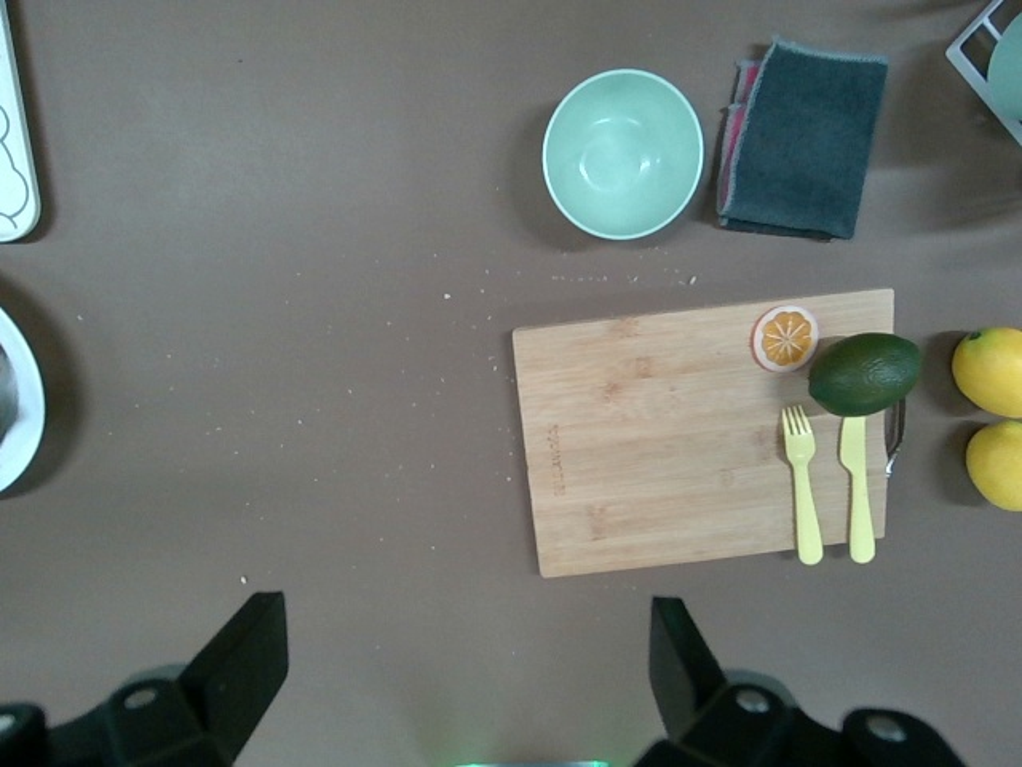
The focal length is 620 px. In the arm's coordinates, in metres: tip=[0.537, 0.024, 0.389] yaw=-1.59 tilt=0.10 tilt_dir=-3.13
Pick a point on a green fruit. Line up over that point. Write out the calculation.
Green fruit: at (867, 371)
Going straight down, the gripper lands at: (496, 357)
Gap right in the picture ≈ 0.291 m
Gap up in the picture ≈ -0.003 m
Picture right, in the arm's axes = (cos(yaw), sin(yaw)) = (cos(-1.59), sin(-1.59)) = (-0.019, -1.000)
Picture up, in the arm's axes = (-sin(yaw), cos(yaw)) = (1.000, -0.019)
Move = gap right × picture right + gap up × picture up = 0.291 × (-0.019, -1.000) + (-0.003) × (1.000, -0.019) = (-0.009, -0.291) m
New position = tip + move = (0.537, 0.024) + (-0.009, -0.291) = (0.528, -0.267) m
Length of the move = √((-0.009)² + (-0.291)²) = 0.291 m
Lined up before moving (within 0.02 m)? 0.291 ≥ 0.02, so no
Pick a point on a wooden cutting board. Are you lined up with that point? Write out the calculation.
Wooden cutting board: at (650, 411)
Going straight down, the gripper lands at: (496, 357)
Gap right in the picture ≈ 0.135 m
Gap up in the picture ≈ -0.048 m
Picture right, in the arm's axes = (cos(yaw), sin(yaw)) = (cos(-1.59), sin(-1.59)) = (-0.019, -1.000)
Picture up, in the arm's axes = (-sin(yaw), cos(yaw)) = (1.000, -0.019)
Move = gap right × picture right + gap up × picture up = 0.135 × (-0.019, -1.000) + (-0.048) × (1.000, -0.019) = (-0.051, -0.134) m
New position = tip + move = (0.537, 0.024) + (-0.051, -0.134) = (0.486, -0.110) m
Length of the move = √((-0.051)² + (-0.134)²) = 0.143 m
Lined up (within 0.02 m)? 0.143 ≥ 0.02, so no
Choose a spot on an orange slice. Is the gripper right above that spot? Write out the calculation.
Orange slice: at (786, 334)
Going straight down, the gripper lands at: (496, 357)
Gap right in the picture ≈ 0.249 m
Gap up in the picture ≈ 0.019 m
Picture right, in the arm's axes = (cos(yaw), sin(yaw)) = (cos(-1.59), sin(-1.59)) = (-0.019, -1.000)
Picture up, in the arm's axes = (-sin(yaw), cos(yaw)) = (1.000, -0.019)
Move = gap right × picture right + gap up × picture up = 0.249 × (-0.019, -1.000) + 0.019 × (1.000, -0.019) = (0.014, -0.249) m
New position = tip + move = (0.537, 0.024) + (0.014, -0.249) = (0.551, -0.225) m
Length of the move = √(0.014² + (-0.249)²) = 0.249 m
Lined up (within 0.02 m)? 0.249 ≥ 0.02, so no
